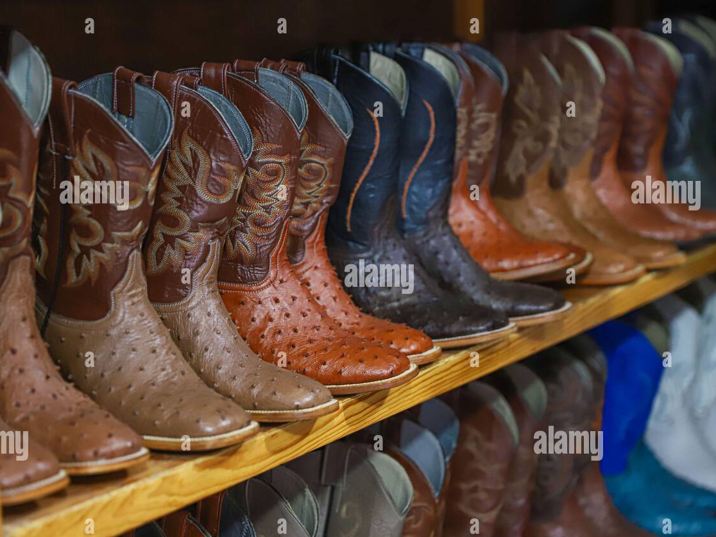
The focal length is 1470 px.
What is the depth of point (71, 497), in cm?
129.5
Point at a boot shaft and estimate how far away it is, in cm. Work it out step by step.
Pixel: (97, 187)
Endpoints: (72, 317), (120, 67)
Size in the image = √((120 - 72)² + (317 - 67)²) = 255 px
True size ≈ 24.6 cm
Depth = focal length × true size / size in the image = 1470 × 24.6 / 255 = 141.8 cm
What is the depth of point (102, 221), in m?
1.410
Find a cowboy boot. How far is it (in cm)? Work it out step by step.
Pixel: (111, 267)
Endpoints: (75, 83), (154, 447)
Size in the image = √((154 - 75)² + (447 - 83)²) = 372 px
True size ≈ 36.2 cm
Depth = focal length × true size / size in the image = 1470 × 36.2 / 372 = 143.0 cm
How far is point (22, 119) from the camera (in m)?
1.304
